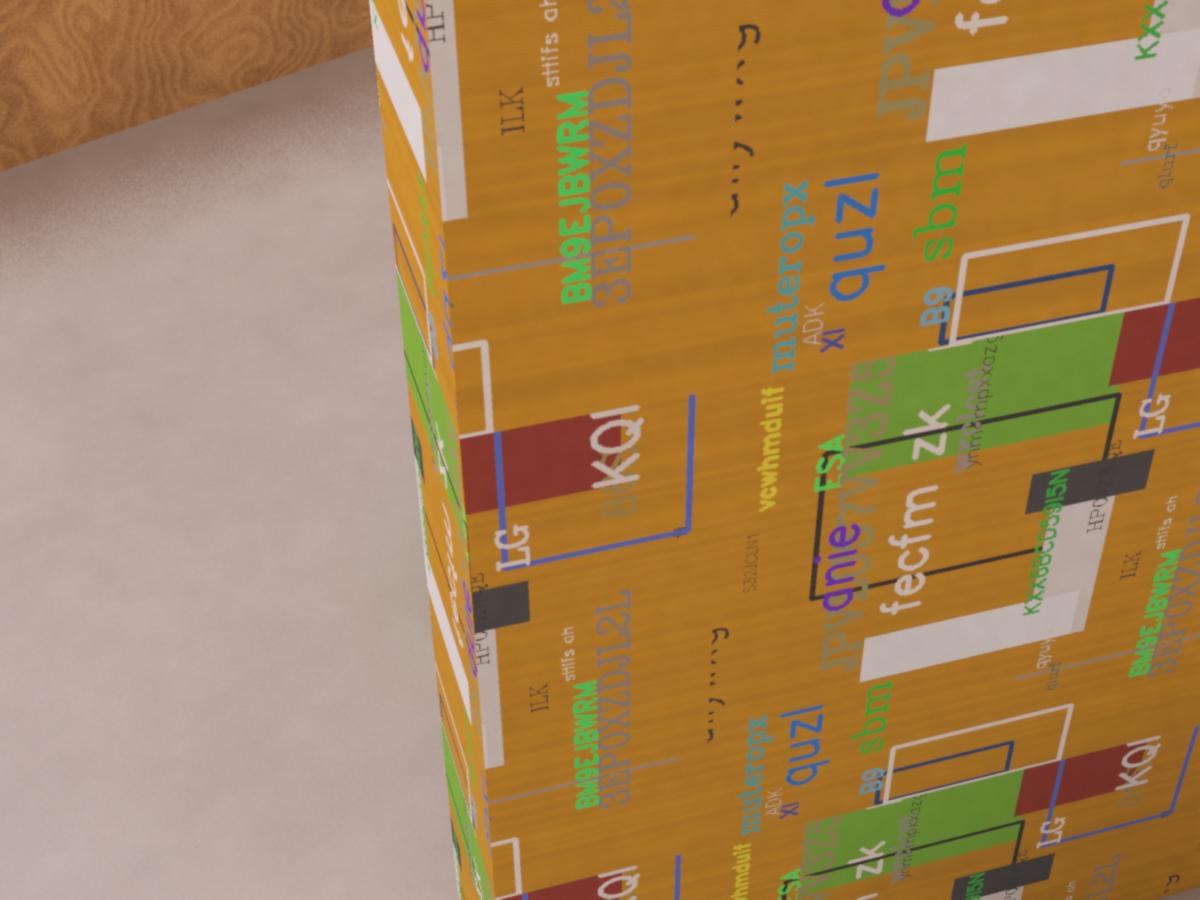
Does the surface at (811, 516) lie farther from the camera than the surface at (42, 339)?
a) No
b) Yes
a
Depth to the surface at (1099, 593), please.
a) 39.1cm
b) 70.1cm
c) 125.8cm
a
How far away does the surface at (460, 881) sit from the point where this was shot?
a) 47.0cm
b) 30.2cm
a
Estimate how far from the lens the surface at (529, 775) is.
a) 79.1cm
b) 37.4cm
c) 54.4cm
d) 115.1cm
b
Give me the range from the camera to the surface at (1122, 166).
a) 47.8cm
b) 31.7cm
b
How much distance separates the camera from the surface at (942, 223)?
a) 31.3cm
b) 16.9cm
a
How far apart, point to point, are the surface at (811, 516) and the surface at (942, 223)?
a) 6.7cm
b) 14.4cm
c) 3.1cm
a
